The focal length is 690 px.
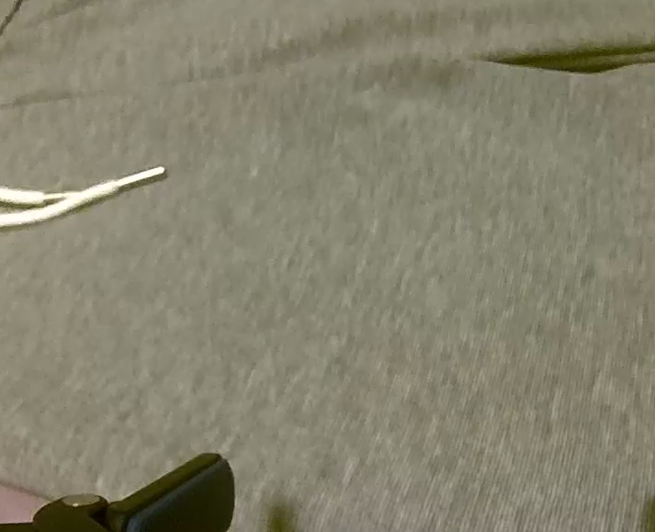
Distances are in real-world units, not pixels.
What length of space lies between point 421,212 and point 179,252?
8.9 centimetres

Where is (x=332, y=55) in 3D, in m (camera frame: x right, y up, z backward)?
(0.000, 0.094, -0.298)

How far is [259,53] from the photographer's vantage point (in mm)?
306

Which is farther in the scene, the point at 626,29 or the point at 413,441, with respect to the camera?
the point at 626,29

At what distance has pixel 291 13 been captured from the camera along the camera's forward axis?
0.32 meters

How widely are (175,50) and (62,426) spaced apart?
195 millimetres

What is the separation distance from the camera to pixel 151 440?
19.9 centimetres

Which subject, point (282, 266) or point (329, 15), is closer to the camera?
point (282, 266)

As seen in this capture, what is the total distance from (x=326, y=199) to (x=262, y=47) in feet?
0.33

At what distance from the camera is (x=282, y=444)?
189 mm

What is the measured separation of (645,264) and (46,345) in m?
0.21

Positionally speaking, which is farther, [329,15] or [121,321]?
[329,15]

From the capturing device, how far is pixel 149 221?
0.870 ft

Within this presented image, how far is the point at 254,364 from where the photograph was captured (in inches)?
8.24

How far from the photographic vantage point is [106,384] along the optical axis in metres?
0.22

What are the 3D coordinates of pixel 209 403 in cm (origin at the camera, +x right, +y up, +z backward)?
(-3.6, -4.1, -20.4)

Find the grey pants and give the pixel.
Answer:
(443, 255)

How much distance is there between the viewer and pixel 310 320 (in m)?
0.22
